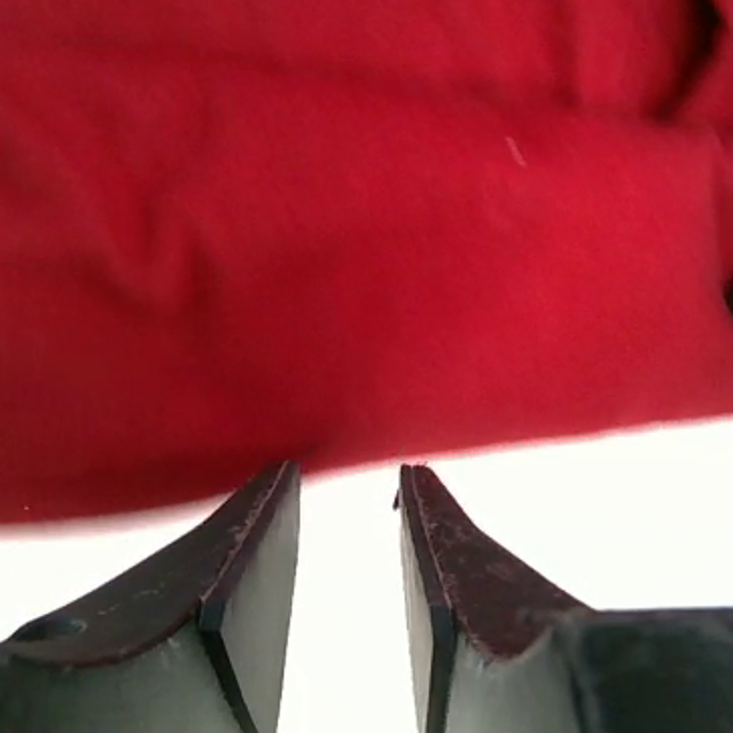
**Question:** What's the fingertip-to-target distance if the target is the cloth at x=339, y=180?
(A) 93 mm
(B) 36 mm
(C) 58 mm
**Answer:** C

